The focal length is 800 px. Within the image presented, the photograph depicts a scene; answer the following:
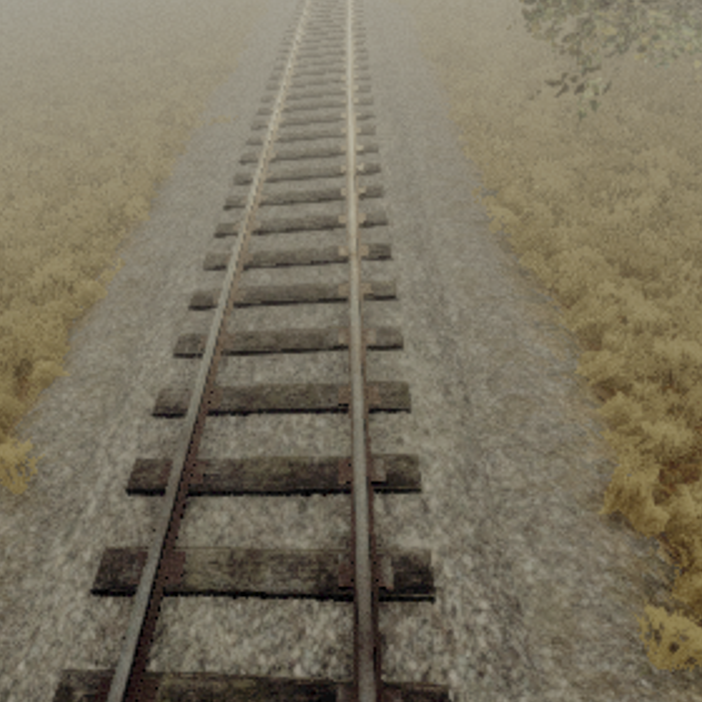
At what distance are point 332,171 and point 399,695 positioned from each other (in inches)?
375

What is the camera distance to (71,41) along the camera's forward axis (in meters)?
29.9

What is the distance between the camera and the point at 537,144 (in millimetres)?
14783

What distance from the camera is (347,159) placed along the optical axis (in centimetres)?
1380

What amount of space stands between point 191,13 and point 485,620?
31354 millimetres

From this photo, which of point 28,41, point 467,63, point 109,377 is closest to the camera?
point 109,377

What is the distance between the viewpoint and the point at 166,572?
20.1ft

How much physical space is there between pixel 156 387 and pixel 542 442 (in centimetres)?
376

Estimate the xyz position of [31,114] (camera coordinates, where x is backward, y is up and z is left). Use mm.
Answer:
(-19555, 6259, 8431)

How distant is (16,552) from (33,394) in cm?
268

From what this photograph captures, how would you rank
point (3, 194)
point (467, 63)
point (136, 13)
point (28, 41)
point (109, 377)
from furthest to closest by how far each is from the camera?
point (136, 13)
point (28, 41)
point (467, 63)
point (3, 194)
point (109, 377)

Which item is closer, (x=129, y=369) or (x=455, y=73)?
(x=129, y=369)

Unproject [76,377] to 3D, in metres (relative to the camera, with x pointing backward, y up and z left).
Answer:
(-8.85, -0.30, 3.14)

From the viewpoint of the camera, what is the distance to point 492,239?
1136cm

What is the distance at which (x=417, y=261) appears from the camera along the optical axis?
1053 centimetres

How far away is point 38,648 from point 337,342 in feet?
14.2

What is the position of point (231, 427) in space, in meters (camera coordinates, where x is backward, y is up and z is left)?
(-7.72, -0.70, 1.17)

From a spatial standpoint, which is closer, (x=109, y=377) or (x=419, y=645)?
(x=419, y=645)

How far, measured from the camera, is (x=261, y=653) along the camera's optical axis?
222 inches

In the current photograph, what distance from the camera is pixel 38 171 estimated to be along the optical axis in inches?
639

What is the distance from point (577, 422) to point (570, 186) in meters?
6.03

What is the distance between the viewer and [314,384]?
8160 millimetres

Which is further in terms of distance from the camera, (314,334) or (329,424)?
(314,334)
